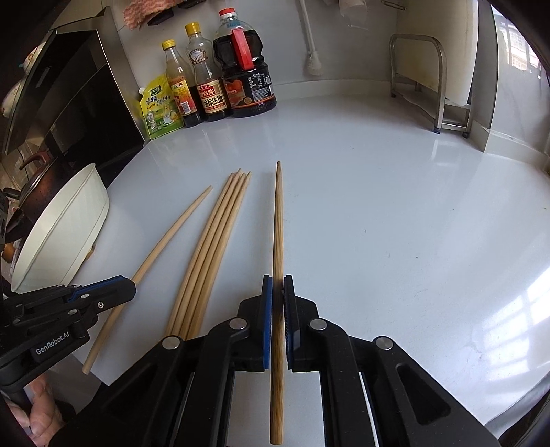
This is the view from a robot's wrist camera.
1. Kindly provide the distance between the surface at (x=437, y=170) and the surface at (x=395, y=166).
about 5.8 centimeters
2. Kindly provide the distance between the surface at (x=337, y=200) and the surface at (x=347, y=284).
about 8.4 centimeters
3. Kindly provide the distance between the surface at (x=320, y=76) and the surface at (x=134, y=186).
about 46.5 centimeters
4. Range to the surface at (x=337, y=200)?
about 18.9 centimeters
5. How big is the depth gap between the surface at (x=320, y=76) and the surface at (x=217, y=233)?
about 19.9 centimeters
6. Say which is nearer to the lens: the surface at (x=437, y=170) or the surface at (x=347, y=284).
the surface at (x=347, y=284)
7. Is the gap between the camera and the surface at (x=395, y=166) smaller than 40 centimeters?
yes
